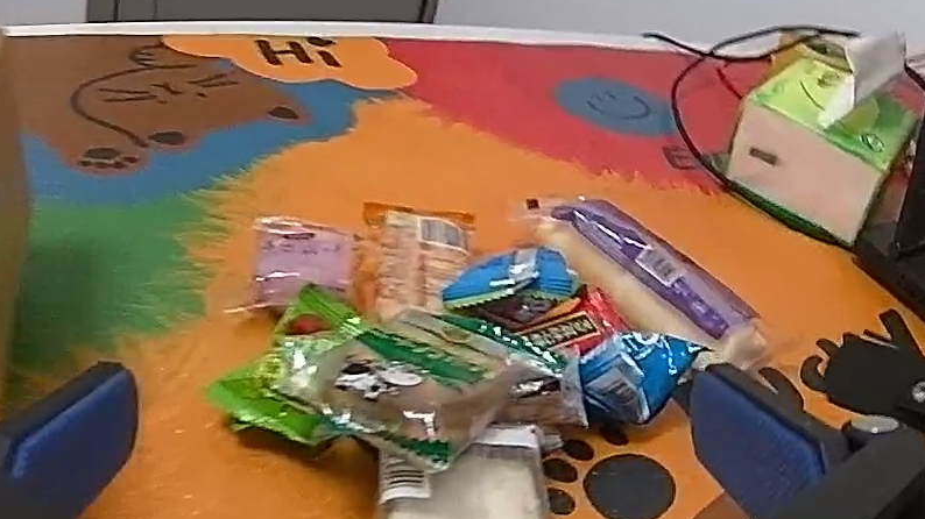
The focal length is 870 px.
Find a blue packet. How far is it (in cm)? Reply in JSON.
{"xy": [628, 374], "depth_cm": 29.0}
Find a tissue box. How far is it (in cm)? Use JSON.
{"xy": [821, 179], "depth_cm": 45.6}
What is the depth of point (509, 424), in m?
0.26
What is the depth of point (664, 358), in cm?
30.2
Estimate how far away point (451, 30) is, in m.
0.65
